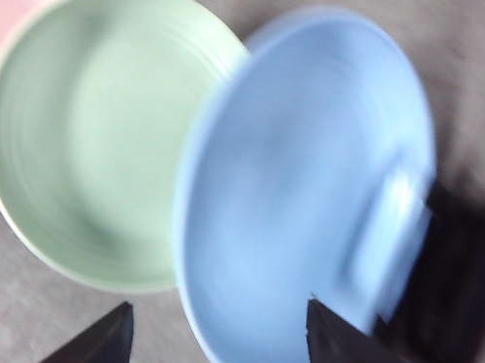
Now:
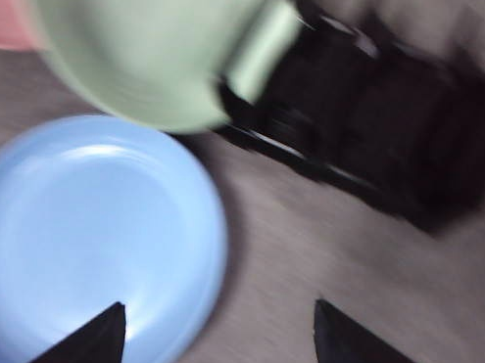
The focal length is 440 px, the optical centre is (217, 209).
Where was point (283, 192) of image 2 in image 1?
hidden
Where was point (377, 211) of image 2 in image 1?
hidden
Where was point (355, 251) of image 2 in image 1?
out of view
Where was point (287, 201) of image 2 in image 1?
hidden
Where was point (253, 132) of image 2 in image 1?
hidden
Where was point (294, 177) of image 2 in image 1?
hidden
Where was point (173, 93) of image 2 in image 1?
[164, 241]
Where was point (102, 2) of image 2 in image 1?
[92, 171]
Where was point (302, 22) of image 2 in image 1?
hidden
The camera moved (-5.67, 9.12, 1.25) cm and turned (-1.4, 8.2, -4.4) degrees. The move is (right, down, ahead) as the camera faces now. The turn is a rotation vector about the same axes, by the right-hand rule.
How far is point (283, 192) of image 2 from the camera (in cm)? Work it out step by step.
Same point in image 1: hidden, so can't triangulate
Depth ≈ 32.2 cm
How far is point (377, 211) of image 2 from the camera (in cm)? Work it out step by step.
Same point in image 1: hidden, so can't triangulate
Depth ≈ 30.9 cm
